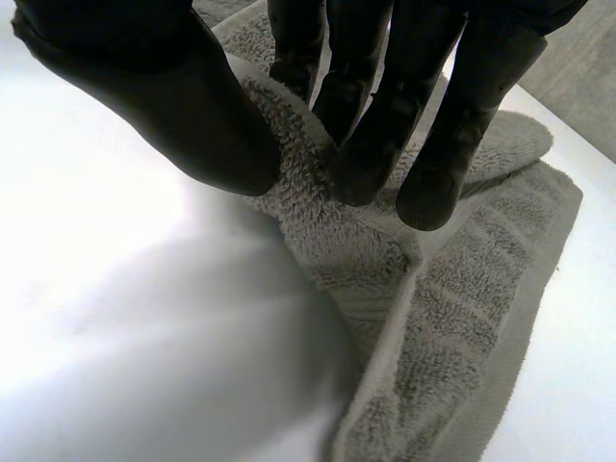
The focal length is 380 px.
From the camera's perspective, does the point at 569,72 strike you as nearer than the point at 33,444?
No

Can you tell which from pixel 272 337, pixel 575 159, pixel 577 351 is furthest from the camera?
pixel 575 159

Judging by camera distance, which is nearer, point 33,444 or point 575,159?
point 33,444

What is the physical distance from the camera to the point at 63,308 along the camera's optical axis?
12.9 centimetres

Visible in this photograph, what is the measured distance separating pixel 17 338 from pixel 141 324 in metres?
0.04

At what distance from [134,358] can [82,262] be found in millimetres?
42

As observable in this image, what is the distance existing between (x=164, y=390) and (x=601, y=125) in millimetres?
687

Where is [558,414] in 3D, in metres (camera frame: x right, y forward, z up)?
(0.130, 0.191, -0.095)

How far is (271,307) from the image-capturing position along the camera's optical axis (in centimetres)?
15.4

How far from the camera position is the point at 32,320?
12.4cm

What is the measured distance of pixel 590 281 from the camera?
286mm

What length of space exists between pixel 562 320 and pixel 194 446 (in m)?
0.23

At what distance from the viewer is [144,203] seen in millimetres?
161

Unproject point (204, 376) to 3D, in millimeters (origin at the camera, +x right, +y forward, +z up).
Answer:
(-35, 131, -52)

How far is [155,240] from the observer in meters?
0.15

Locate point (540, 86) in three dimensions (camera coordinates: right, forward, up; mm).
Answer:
(385, 613, 231)

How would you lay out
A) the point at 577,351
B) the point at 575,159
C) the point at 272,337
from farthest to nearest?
the point at 575,159
the point at 577,351
the point at 272,337

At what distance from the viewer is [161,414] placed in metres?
0.12

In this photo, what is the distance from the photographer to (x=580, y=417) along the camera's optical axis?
0.644 ft

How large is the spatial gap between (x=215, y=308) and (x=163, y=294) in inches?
0.79

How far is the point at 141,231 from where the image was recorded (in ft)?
0.50

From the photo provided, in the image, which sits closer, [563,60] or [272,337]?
[272,337]

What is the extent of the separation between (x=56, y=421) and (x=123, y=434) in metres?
0.02
